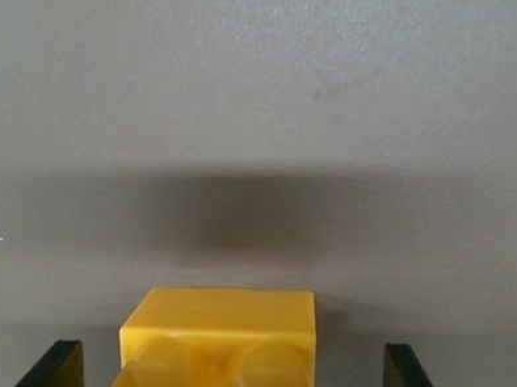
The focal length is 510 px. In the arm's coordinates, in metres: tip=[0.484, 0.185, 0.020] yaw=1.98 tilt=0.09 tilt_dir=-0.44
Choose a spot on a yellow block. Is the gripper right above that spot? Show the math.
Yellow block: pixel (225, 328)
Where the gripper would land: (235, 354)
Error right in the image ≈ -0.004 m
Error up in the image ≈ 0.009 m
Image right, in the arm's axes = (cos(yaw), sin(yaw)) = (cos(1.98), sin(1.98)) = (-0.398, 0.917)
Image up, in the arm's axes = (-sin(yaw), cos(yaw)) = (-0.917, -0.398)
Move = error right × image right + error up × image up = -0.004 × (-0.398, 0.917) + 0.009 × (-0.917, -0.398) = (-0.007, -0.007) m
New position = tip + move = (0.484, 0.185) + (-0.007, -0.007) = (0.477, 0.178) m
Distance to move = √((-0.007)² + (-0.007)²) = 0.010 m
Lined up (within 0.02 m)? 0.010 < 0.02, so yes
